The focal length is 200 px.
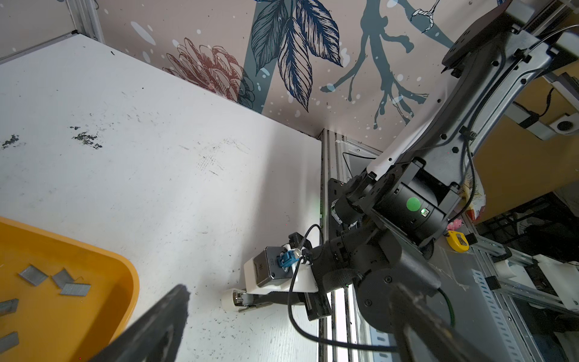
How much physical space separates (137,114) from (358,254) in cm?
51.3

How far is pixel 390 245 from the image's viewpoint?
0.193 meters

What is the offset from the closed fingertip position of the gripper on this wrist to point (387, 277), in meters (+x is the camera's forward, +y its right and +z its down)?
(0.082, 0.086, 0.031)

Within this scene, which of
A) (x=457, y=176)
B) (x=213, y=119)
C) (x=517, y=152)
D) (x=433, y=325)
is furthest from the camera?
(x=517, y=152)

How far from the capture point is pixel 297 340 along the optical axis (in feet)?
1.061

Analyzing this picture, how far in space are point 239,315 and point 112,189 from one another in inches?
11.36

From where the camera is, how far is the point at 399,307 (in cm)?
8.6

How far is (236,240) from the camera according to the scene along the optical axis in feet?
1.233

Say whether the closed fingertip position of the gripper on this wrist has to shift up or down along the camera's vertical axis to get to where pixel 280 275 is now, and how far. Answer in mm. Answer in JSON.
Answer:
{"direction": "down", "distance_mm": 41}

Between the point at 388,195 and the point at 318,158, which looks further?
the point at 318,158

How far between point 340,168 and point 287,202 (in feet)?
0.733

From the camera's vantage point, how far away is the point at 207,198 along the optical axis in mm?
401

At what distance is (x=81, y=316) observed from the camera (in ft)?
0.818

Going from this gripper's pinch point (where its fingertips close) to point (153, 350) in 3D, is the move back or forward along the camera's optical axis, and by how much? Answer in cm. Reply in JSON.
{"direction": "back", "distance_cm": 2.1}

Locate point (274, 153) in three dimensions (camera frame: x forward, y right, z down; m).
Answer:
(0.546, -0.037, -0.058)

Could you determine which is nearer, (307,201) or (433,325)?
(433,325)

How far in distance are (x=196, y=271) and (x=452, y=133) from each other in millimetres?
392

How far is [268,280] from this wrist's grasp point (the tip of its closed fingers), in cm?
11.4

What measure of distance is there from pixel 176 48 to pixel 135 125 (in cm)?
27.5

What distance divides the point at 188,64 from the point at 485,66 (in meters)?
0.668

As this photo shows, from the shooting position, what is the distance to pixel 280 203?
1.517ft

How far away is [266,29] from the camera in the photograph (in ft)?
1.656

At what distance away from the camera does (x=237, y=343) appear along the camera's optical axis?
0.962 feet

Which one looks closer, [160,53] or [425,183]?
[425,183]

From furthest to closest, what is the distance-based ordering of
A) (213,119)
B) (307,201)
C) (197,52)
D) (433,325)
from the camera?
(197,52), (213,119), (307,201), (433,325)

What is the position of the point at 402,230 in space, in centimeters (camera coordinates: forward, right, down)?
(24.3, 13.6, 6.0)

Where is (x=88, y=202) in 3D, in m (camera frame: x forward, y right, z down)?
(0.322, -0.316, 0.039)
